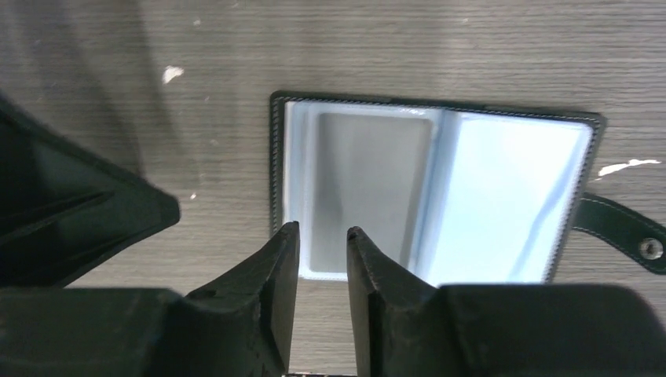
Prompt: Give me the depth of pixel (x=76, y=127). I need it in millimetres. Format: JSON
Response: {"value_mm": 172}

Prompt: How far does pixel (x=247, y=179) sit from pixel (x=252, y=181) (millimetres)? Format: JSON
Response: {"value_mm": 3}

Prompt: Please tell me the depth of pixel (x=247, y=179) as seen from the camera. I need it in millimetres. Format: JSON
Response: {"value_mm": 180}

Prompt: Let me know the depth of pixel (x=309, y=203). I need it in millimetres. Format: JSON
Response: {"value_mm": 182}

